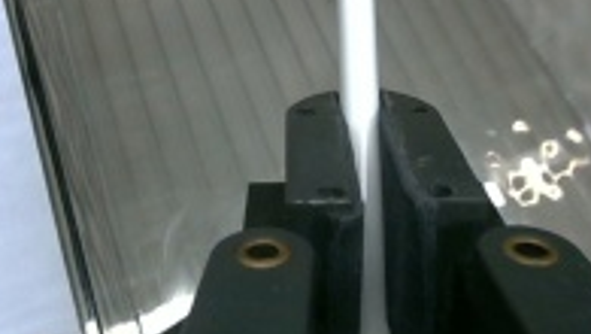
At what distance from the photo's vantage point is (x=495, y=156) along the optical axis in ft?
0.667

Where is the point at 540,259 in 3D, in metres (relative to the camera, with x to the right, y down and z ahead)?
(0.026, 0.010, 0.070)

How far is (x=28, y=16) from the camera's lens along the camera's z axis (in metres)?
0.132

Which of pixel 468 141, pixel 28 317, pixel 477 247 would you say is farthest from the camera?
pixel 468 141

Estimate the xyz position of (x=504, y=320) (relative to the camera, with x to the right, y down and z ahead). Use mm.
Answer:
(20, 14, 63)

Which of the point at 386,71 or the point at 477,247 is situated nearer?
the point at 477,247

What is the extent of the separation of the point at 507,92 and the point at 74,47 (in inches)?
5.54

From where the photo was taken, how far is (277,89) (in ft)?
0.681

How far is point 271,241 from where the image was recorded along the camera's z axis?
0.074 meters

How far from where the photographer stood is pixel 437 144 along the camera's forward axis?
0.089 m

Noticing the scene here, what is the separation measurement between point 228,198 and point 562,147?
4.14 inches

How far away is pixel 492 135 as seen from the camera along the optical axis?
206 millimetres

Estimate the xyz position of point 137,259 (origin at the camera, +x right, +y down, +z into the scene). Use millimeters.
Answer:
(-43, 25, 183)

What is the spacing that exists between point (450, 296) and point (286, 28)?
154 millimetres

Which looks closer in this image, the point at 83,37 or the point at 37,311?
the point at 37,311

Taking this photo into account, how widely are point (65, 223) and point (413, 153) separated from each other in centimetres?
6.0

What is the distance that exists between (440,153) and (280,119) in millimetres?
119

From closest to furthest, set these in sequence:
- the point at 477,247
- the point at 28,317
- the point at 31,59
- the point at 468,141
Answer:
the point at 477,247 < the point at 31,59 < the point at 28,317 < the point at 468,141

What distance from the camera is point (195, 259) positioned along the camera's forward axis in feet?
0.604

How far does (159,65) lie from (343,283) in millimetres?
145

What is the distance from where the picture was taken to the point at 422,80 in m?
0.212

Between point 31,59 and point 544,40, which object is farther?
point 544,40

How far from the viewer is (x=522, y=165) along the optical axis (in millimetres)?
203
